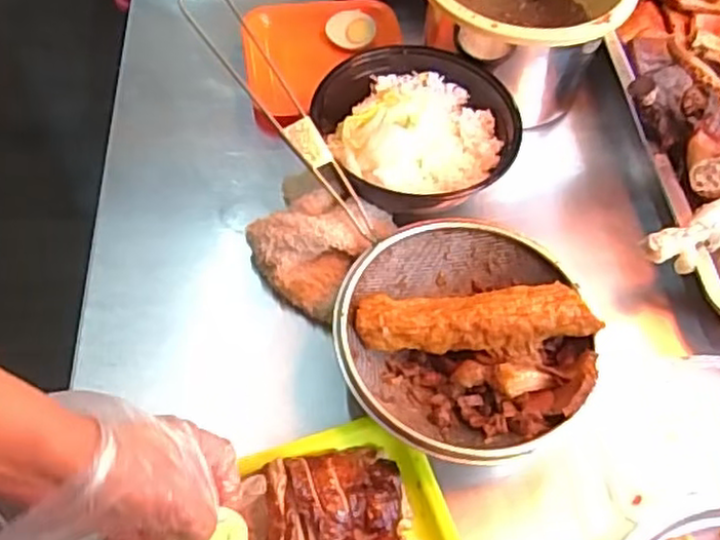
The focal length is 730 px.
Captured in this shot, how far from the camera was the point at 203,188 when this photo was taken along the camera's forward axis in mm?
635

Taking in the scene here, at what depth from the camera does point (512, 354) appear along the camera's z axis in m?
0.504

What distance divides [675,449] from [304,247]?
307mm

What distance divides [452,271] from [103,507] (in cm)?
30.4

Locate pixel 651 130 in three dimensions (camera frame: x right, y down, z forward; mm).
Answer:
(249, -119, 619)

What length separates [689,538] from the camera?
445mm

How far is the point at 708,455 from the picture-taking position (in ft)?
1.721

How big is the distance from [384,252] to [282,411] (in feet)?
0.444

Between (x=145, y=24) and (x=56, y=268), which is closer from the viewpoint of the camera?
(x=145, y=24)

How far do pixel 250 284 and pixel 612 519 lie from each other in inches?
12.22

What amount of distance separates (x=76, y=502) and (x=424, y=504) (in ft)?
0.736

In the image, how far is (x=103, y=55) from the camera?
1954mm

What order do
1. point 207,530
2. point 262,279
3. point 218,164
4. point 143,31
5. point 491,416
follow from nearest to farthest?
point 207,530, point 491,416, point 262,279, point 218,164, point 143,31

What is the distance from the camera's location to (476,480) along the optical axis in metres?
0.526

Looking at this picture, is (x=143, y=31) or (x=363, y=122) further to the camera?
(x=143, y=31)

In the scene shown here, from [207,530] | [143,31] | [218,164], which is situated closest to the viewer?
[207,530]

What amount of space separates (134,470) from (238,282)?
0.764 feet

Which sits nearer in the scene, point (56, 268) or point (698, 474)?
point (698, 474)

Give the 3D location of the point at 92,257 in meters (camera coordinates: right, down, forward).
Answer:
(-0.215, -0.011, 0.586)

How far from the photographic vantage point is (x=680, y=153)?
61.5 centimetres

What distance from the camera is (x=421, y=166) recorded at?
592 mm

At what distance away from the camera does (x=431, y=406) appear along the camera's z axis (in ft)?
1.650

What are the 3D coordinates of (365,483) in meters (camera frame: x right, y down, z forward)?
(0.004, 0.138, 0.480)
